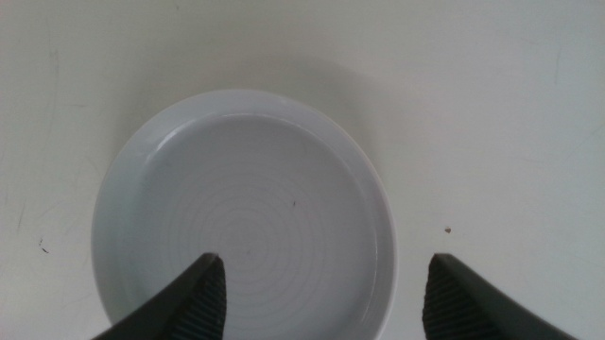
Operator: How should I move, left or right, to get my gripper in line with the white bowl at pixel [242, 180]?
Robot: left
Operator: Along the direction of approach, how far does the white bowl lie ahead of the tips? (Unit: millimeters) A rough figure will do. Leave out the unit.
Robot: 135
